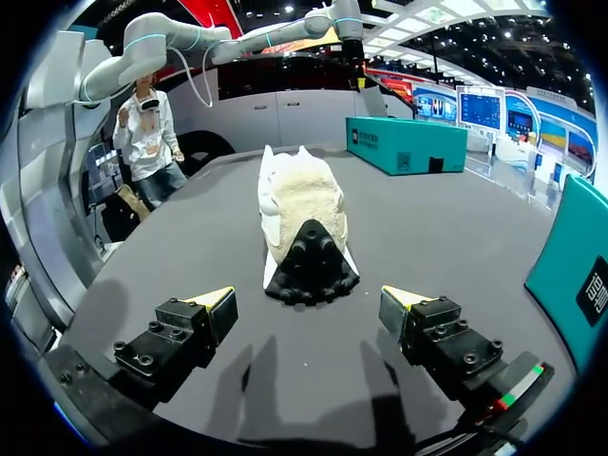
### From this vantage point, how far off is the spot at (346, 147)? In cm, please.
Approximately 85.3cm

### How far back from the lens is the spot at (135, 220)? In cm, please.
Approximately 130.0cm

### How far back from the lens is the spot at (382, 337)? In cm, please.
Approximately 13.3cm

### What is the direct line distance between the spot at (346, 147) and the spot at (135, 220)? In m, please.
Approximately 1.790m

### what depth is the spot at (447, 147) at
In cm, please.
Approximately 44.8cm

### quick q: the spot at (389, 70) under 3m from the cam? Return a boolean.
False

